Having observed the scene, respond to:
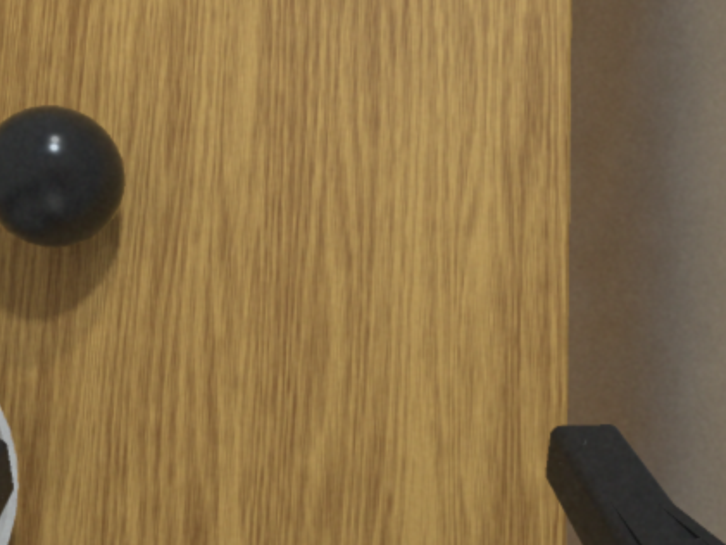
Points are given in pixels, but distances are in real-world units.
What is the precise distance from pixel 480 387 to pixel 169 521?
0.141m

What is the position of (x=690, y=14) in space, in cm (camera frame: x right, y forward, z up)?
(13.8, 36.5, 10.9)

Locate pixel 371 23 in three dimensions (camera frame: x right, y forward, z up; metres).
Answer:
(0.004, 0.372, 0.110)

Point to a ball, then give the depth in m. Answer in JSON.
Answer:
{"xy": [50, 176], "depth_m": 0.302}

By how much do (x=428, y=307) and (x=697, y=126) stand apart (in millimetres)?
132

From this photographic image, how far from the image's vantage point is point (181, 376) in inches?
13.64

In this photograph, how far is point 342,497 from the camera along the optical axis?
34.1cm

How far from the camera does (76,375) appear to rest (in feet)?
1.133

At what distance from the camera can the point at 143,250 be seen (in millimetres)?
354

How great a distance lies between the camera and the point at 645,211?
406 millimetres

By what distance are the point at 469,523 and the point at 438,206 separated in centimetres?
13.3

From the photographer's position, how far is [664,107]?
38.9cm

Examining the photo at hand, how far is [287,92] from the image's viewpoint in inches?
14.41

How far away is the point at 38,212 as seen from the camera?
30.5cm
